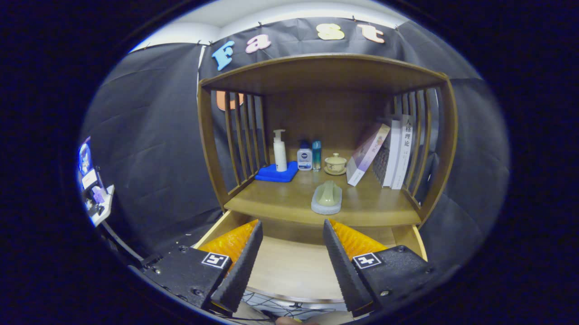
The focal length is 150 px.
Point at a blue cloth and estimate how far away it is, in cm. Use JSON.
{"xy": [268, 174], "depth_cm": 52.6}
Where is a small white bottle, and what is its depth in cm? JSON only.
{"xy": [278, 143], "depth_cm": 54.5}
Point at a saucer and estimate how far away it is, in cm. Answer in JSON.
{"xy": [326, 169], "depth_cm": 55.1}
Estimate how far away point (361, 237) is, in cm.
9.6
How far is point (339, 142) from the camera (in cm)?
55.3
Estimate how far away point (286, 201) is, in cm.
38.7
